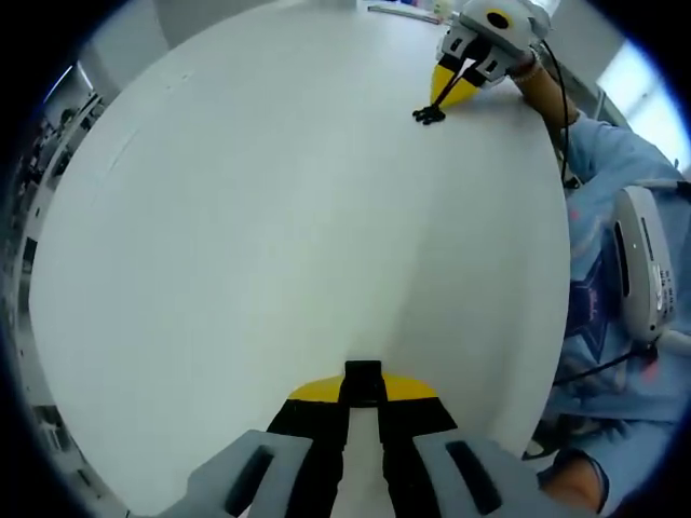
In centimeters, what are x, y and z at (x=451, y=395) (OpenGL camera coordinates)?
(6.2, -8.2, -12.5)

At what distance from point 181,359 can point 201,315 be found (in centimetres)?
3.9

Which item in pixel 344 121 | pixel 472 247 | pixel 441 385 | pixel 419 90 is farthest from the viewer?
pixel 419 90

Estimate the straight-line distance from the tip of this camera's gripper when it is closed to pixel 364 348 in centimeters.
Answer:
1.0

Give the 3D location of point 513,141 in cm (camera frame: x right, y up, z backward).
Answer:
(18.2, 14.9, -18.8)

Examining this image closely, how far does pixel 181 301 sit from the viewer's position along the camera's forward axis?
12.8 centimetres

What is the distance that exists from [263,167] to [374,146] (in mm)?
89

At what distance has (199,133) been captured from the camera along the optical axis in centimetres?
16.5

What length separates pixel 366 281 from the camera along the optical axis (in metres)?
0.140

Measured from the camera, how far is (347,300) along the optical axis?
5.36 inches

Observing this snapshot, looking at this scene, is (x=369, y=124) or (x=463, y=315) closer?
(x=463, y=315)

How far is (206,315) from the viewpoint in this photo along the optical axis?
12.7 cm

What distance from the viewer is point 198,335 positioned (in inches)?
4.87

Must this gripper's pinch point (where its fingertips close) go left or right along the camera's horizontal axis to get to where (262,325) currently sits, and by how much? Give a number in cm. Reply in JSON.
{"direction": "left", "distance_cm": 5.4}

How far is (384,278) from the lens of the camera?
0.461 ft

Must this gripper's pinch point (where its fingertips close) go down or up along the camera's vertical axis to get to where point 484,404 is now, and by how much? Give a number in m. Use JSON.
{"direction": "down", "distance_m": 0.044}

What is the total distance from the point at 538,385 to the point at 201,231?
29.4 cm

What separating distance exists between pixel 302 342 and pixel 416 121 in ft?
0.686

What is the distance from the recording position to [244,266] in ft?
0.449

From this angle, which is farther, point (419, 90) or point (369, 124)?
point (419, 90)

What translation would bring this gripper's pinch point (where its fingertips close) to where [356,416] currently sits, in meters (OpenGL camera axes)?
(0.003, -0.038, 0.005)

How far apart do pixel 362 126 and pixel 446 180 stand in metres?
0.085

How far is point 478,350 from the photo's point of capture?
0.133 meters

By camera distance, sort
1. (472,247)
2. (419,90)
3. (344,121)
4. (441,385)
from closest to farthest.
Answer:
(441,385)
(472,247)
(344,121)
(419,90)

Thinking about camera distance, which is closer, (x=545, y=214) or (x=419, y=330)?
(x=419, y=330)

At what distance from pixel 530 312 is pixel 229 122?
323 mm

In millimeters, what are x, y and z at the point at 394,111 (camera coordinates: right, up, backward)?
(37, 152, -180)
